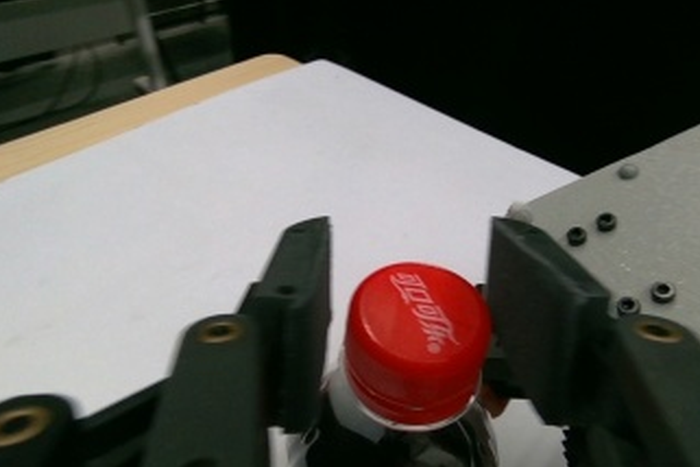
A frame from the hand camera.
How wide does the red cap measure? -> The red cap is roughly 2.7 centimetres across.
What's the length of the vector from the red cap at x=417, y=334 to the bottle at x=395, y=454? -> The segment joining the red cap at x=417, y=334 and the bottle at x=395, y=454 has a length of 3.1 centimetres.
